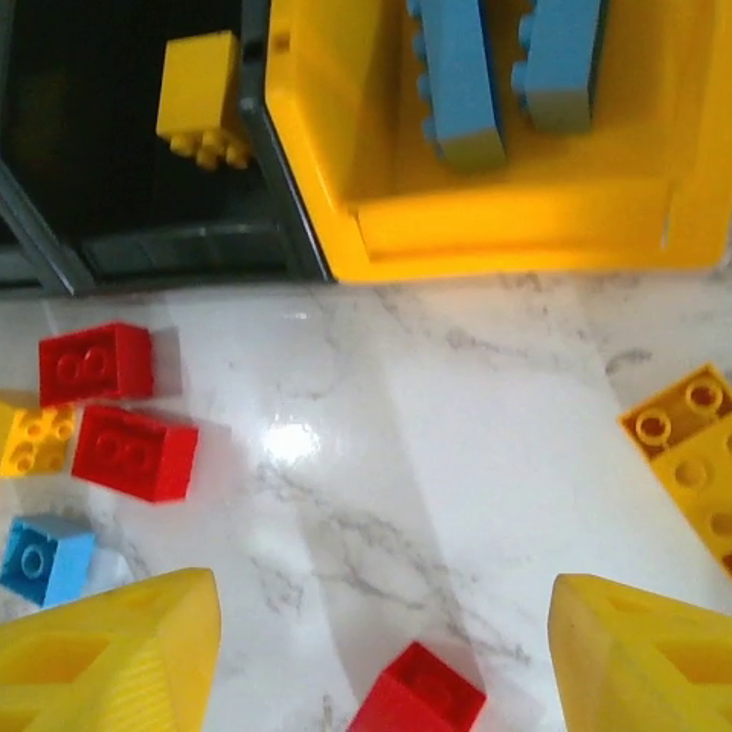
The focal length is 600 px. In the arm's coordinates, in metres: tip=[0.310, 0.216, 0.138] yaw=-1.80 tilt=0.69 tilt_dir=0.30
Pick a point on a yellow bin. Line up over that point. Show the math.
Yellow bin: pixel (504, 223)
Spot straight below the gripper: (523, 526)
Gap right in the image: about 0.005 m, after correcting for the viewing angle (in raw pixels, the point is left of the landing spot)
Gap up in the image: about 0.093 m
Image right, in the arm's axes = (cos(yaw), sin(yaw)) = (cos(-1.80), sin(-1.80)) = (-0.227, -0.974)
Image up, in the arm's axes = (-sin(yaw), cos(yaw)) = (0.974, -0.227)
Move = gap right * image right + gap up * image up = 0.005 * (-0.227, -0.974) + 0.093 * (0.974, -0.227) = (0.089, -0.026) m
Goal = tip + move = (0.310, 0.216) + (0.089, -0.026) = (0.399, 0.190) m
Distance to move = sqrt(0.089^2 + (-0.026)^2) = 0.093 m
Lined up already (within 0.02 m)? 0.093 >= 0.02, so no
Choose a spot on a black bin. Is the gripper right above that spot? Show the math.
Black bin: pixel (168, 252)
Spot straight below the gripper: (523, 526)
Gap right in the image: about -0.123 m
Gap up in the image: about 0.101 m
Image right, in the arm's axes = (cos(yaw), sin(yaw)) = (cos(-1.80), sin(-1.80)) = (-0.227, -0.974)
Image up, in the arm's axes = (-sin(yaw), cos(yaw)) = (0.974, -0.227)
Move = gap right * image right + gap up * image up = -0.123 * (-0.227, -0.974) + 0.101 * (0.974, -0.227) = (0.126, 0.097) m
Goal = tip + move = (0.310, 0.216) + (0.126, 0.097) = (0.436, 0.313) m
Distance to move = sqrt(0.126^2 + 0.097^2) = 0.159 m
Lined up (within 0.02 m)? 0.159 >= 0.02, so no
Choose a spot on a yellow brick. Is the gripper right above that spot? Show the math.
Yellow brick: pixel (197, 92)
Spot straight below the gripper: (523, 526)
Gap right in the image: about -0.113 m
Gap up in the image: about 0.165 m
Image right, in the arm's axes = (cos(yaw), sin(yaw)) = (cos(-1.80), sin(-1.80)) = (-0.227, -0.974)
Image up, in the arm's axes = (-sin(yaw), cos(yaw)) = (0.974, -0.227)
Move = gap right * image right + gap up * image up = -0.113 * (-0.227, -0.974) + 0.165 * (0.974, -0.227) = (0.186, 0.073) m
Goal = tip + move = (0.310, 0.216) + (0.186, 0.073) = (0.496, 0.289) m
Distance to move = sqrt(0.186^2 + 0.073^2) = 0.200 m
Lined up (within 0.02 m)? 0.200 >= 0.02, so no
